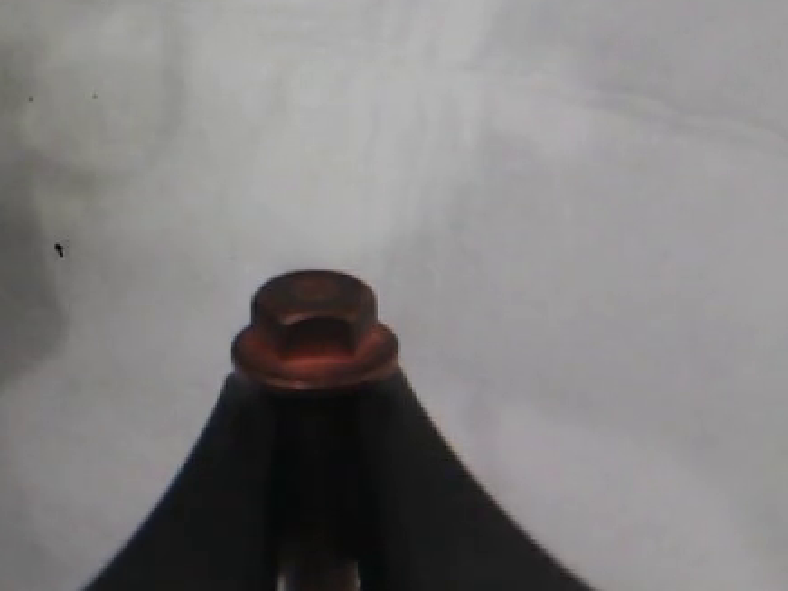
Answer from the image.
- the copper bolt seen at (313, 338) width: 1.8 centimetres
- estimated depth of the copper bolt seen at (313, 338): 9.9 centimetres
